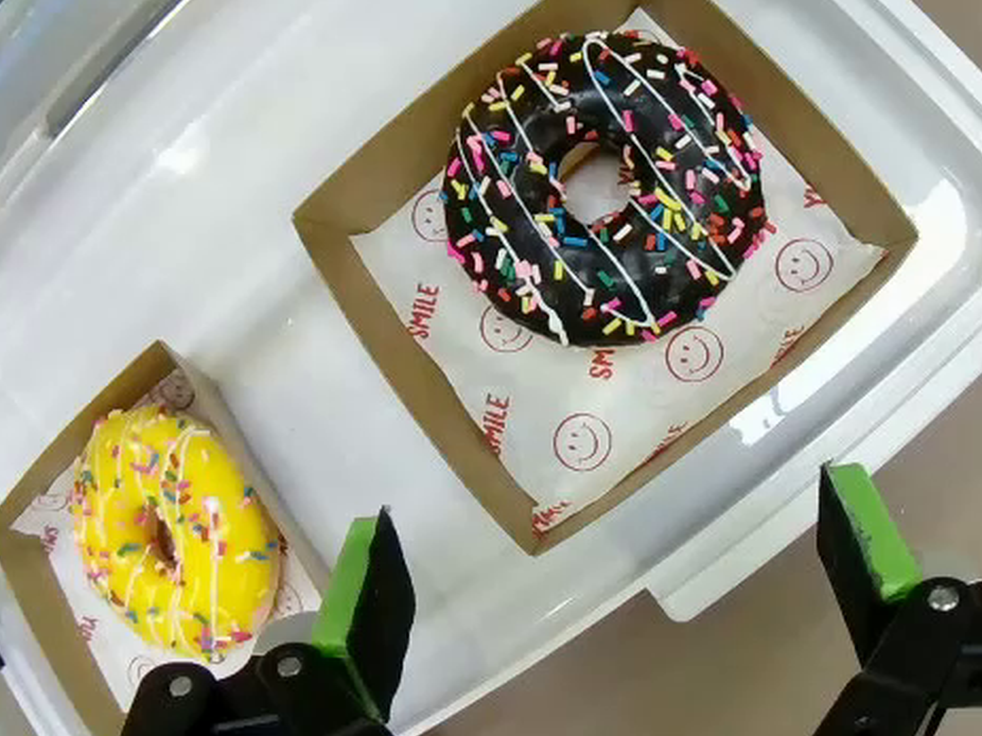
Side to side, the width of the chocolate sprinkled donut at [618, 281] is about 89 mm.
In camera coordinates, the chocolate sprinkled donut at [618, 281] has a depth of 207 mm.
The yellow donut at [181, 548] lies at a distance from the chocolate sprinkled donut at [618, 281] of about 168 mm.
